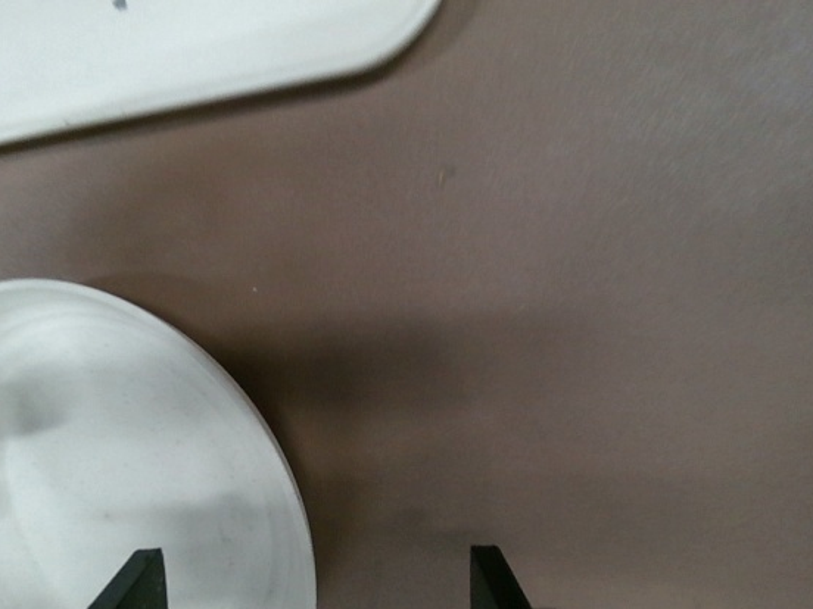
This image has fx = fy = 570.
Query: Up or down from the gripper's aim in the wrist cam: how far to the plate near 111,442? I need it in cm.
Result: 1.9 up
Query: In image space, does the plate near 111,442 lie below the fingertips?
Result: no
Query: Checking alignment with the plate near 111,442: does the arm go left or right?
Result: left
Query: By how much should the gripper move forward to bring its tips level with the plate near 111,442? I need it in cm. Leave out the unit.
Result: 6.3
